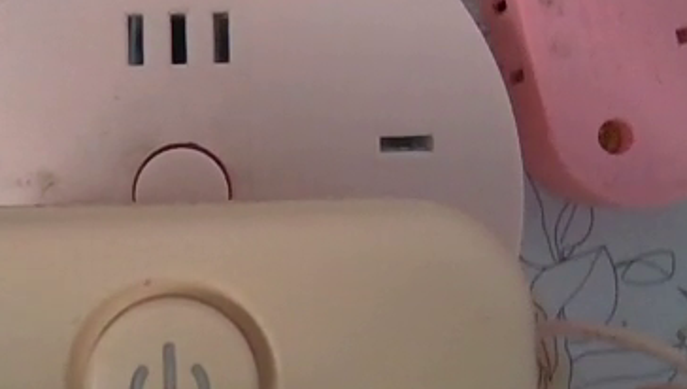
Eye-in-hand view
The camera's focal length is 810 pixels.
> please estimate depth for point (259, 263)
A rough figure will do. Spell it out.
Six centimetres
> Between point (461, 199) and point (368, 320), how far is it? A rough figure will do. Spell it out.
Six centimetres
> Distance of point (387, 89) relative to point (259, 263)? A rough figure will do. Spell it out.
Seven centimetres
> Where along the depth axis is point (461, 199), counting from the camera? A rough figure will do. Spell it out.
Thirteen centimetres
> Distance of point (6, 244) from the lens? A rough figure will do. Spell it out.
Six centimetres
